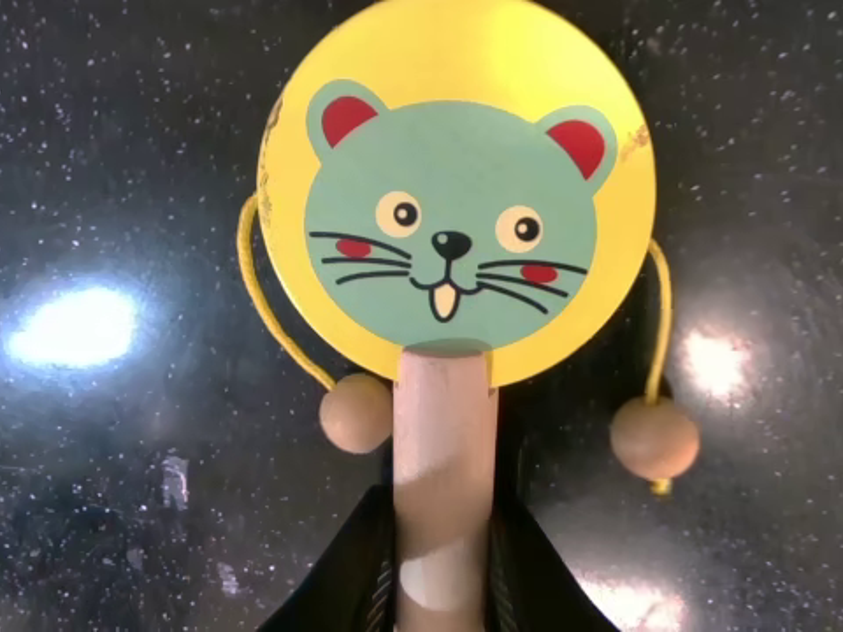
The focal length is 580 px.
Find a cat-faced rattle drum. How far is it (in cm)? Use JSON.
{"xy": [452, 202], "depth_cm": 7.4}
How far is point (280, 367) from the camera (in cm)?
9.3
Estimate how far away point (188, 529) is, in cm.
10.6
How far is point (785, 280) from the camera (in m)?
0.08
